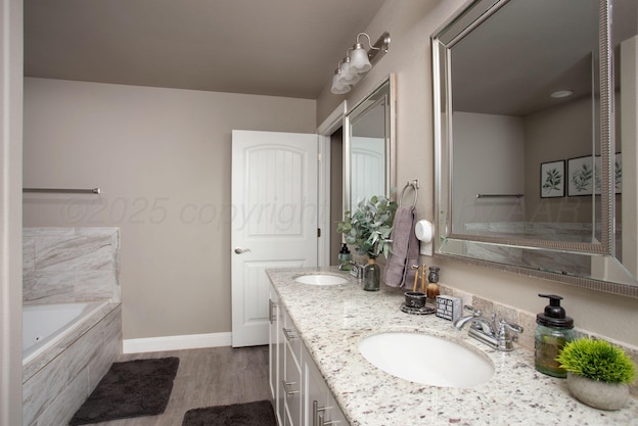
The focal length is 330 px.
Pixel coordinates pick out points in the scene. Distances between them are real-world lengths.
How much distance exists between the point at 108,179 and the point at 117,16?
144 cm

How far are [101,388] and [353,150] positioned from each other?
2396 mm

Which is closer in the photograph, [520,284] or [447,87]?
[520,284]

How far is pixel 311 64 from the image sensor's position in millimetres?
2551

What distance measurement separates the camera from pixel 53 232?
2.77 meters

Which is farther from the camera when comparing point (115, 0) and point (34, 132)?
point (34, 132)

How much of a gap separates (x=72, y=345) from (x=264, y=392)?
1221 millimetres

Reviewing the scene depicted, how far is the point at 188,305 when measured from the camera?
3057 millimetres

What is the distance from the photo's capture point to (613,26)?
69 cm

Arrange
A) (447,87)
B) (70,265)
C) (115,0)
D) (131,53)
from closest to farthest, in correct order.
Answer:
(447,87), (115,0), (131,53), (70,265)

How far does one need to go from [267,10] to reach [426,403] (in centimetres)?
202

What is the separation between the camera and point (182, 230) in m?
3.05

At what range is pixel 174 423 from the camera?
1929mm

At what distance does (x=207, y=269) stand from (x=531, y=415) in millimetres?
2890

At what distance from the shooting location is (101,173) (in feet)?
9.45

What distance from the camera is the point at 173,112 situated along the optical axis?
3.03 m

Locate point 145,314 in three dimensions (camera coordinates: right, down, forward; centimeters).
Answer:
(-155, 91, 296)

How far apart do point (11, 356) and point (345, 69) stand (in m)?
1.92

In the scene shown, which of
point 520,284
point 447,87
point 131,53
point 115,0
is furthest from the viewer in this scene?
point 131,53

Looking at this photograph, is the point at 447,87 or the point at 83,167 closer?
the point at 447,87

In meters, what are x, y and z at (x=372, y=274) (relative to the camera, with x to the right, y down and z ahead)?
(0.26, 0.30, 1.61)

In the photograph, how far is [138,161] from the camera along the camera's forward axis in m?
2.95

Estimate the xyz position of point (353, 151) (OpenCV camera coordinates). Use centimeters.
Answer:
(24, -42, 226)
